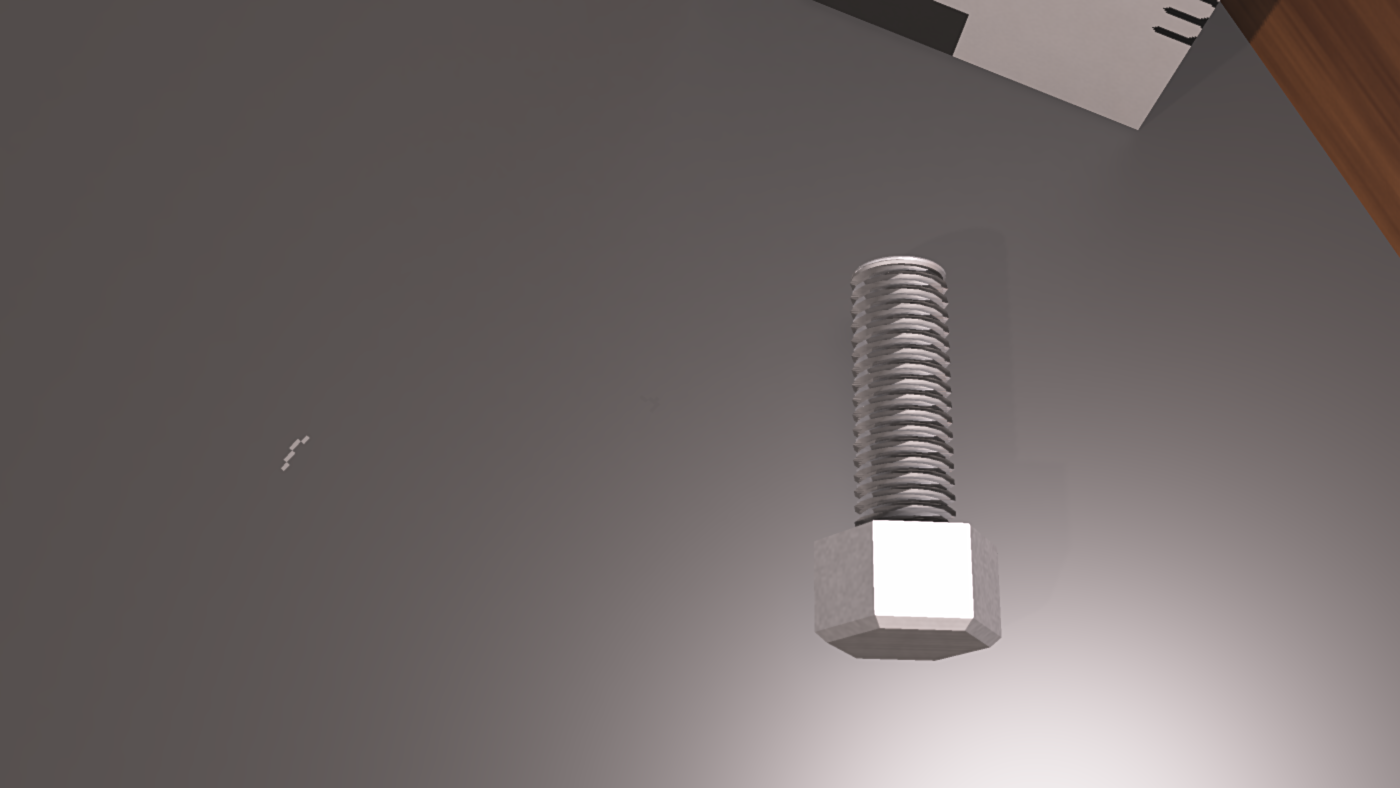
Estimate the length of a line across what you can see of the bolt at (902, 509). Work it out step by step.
Physical size ~ 6.4 cm
Opposite edges: (891, 256), (909, 659)
Size in the image = sqrt((909 - 891)**2 + (659 - 256)**2) = 403 px
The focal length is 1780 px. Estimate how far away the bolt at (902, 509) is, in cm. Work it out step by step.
Distance from the camera = focal length * physical size / size in the image = 1780 * 6.4 / 403 = 28.3 cm
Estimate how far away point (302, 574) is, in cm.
27.9
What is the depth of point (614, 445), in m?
0.291
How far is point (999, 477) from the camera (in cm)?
29.4
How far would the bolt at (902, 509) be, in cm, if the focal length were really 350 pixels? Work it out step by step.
Distance from the camera = focal length * physical size / size in the image = 350 * 6.4 / 403 = 5.6 cm
